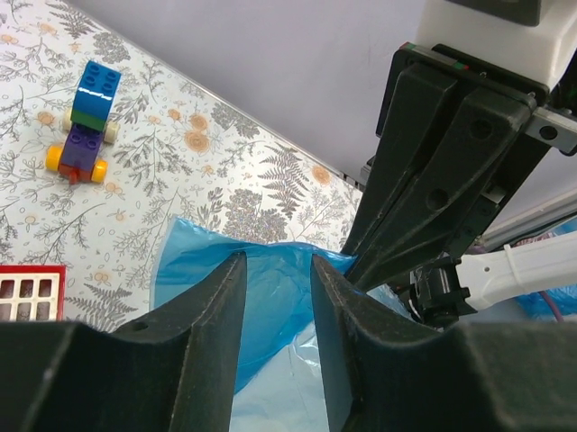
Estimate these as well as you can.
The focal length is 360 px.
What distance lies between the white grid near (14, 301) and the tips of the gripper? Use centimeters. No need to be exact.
29 centimeters.
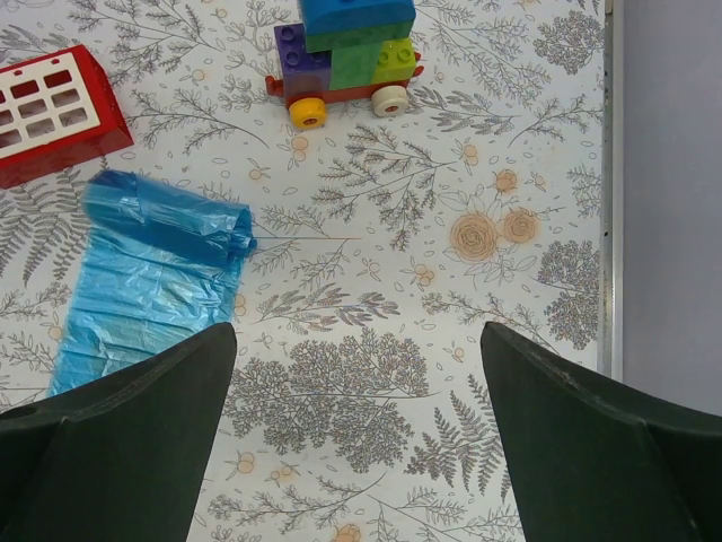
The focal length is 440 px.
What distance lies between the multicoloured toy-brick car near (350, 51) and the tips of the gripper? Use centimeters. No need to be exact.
20 centimeters.
